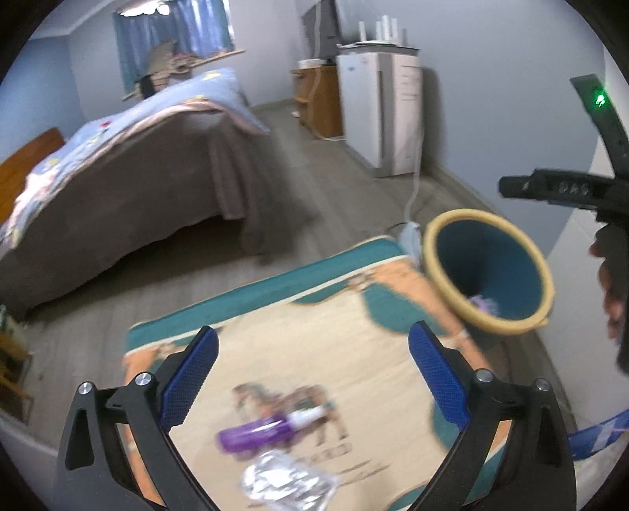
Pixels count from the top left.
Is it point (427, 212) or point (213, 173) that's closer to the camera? Point (213, 173).
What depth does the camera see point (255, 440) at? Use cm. 20.2 cm.
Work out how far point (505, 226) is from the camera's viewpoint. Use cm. 36.6 cm.
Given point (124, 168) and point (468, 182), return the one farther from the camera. Point (468, 182).
